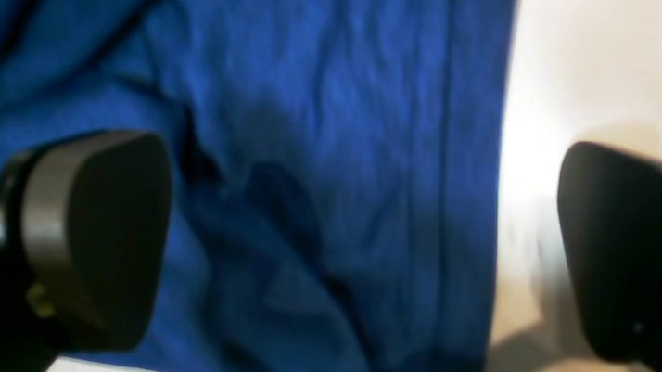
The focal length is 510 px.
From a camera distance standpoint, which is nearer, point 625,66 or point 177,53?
point 625,66

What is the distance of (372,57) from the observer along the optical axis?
0.433 ft

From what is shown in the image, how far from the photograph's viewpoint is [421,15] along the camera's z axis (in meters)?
0.125

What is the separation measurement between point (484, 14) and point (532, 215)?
0.049 m

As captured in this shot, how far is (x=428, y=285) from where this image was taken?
135 mm

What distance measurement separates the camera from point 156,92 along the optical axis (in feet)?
0.462

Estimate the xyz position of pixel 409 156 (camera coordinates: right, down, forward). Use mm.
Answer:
(20, -8, 131)

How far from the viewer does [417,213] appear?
13.3 centimetres

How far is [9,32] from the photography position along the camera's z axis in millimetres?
155

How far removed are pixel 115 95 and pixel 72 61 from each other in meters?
0.017

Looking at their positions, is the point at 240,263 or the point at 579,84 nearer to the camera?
the point at 579,84

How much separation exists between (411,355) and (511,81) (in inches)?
3.11

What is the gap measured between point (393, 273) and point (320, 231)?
0.025 metres

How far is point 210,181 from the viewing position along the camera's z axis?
0.165 meters

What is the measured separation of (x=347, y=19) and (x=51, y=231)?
9.3 cm

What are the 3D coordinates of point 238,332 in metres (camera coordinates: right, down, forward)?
(-0.030, 0.048, 0.166)

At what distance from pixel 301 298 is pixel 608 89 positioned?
0.326ft

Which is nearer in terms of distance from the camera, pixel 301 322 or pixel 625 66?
pixel 625 66

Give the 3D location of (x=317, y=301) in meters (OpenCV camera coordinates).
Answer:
(-0.004, 0.035, 0.151)

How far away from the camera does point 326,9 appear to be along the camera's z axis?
13.6cm

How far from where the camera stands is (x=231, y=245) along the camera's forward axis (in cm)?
16.3
